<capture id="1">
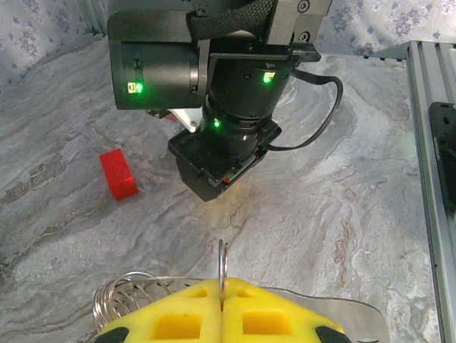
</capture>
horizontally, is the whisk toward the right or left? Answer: Right
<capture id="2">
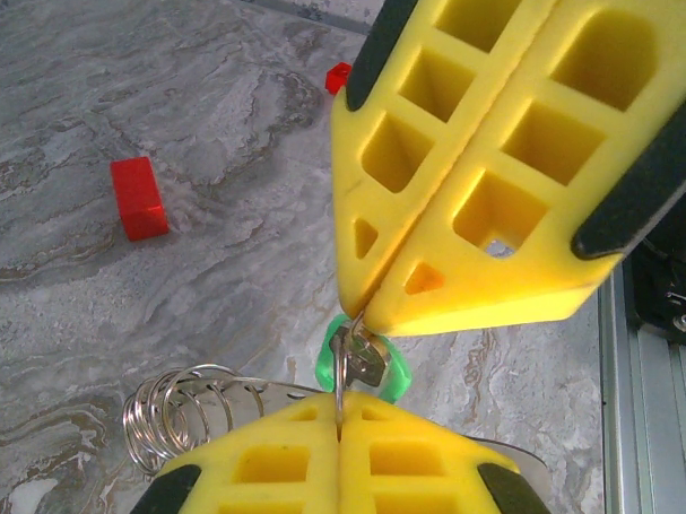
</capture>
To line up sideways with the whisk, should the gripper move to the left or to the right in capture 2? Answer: Left
